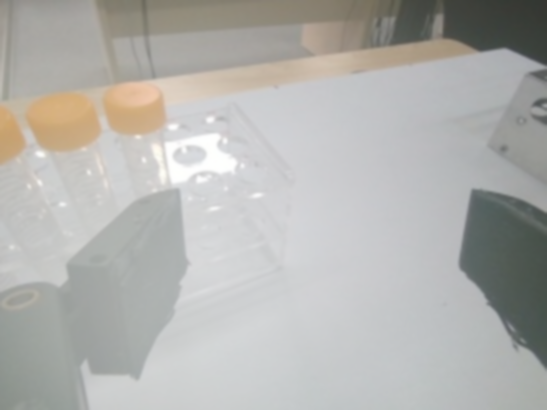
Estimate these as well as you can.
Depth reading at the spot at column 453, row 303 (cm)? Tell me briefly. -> Roughly 22.1 cm.
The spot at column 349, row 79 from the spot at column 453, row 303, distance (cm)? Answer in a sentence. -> The distance is about 29.8 cm.
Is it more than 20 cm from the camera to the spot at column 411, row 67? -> Yes.
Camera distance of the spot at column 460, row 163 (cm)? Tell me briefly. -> 32.8 cm, roughly.
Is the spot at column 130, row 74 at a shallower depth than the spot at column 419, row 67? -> No.
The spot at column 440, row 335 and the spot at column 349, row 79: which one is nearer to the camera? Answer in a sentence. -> I'd say the spot at column 440, row 335.
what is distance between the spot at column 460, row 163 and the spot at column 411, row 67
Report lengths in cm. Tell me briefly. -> Just about 20.4 cm.
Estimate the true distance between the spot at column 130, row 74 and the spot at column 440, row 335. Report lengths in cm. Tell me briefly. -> 159.2 cm or so.
